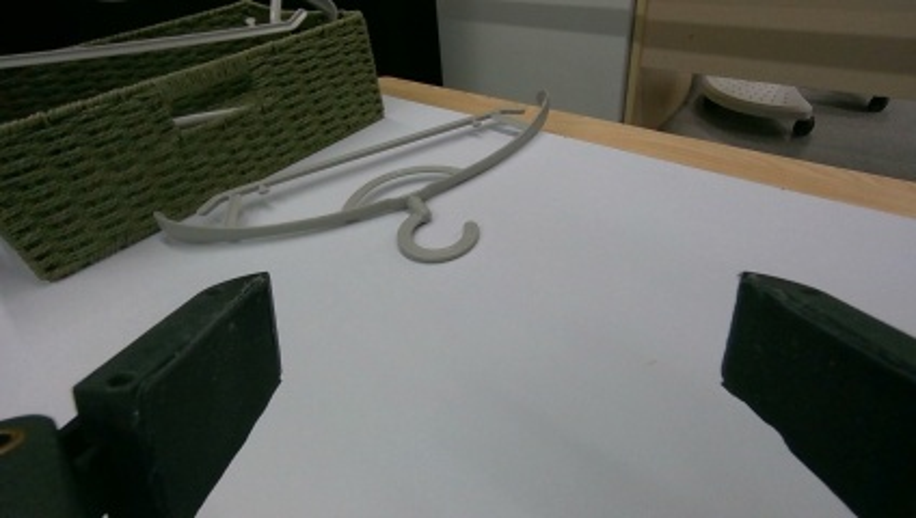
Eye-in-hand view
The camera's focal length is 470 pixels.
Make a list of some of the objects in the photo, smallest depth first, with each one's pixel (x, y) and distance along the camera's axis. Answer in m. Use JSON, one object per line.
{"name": "green woven basket", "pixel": [89, 150], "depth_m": 0.369}
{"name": "gray plastic hanger", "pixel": [355, 210], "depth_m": 0.401}
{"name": "office chair base", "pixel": [739, 96], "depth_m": 1.646}

